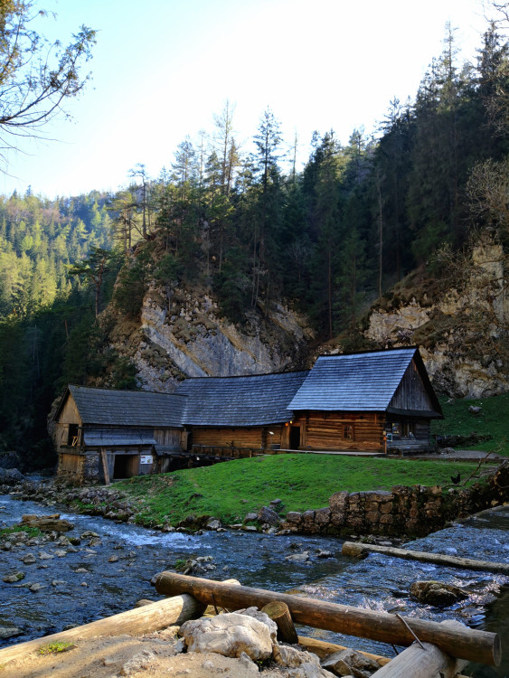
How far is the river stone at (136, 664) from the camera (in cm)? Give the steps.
Edge pixels: (120, 671), (156, 655)
True size ≈ 37.0 cm
Size in pixels = √((156 − 120)² + (671 − 655)²) = 39 px
Focal length ≈ 480 px
Distance = focal length × true size ÷ size in pixels = 480 × 37.0 ÷ 39 = 455.4 cm
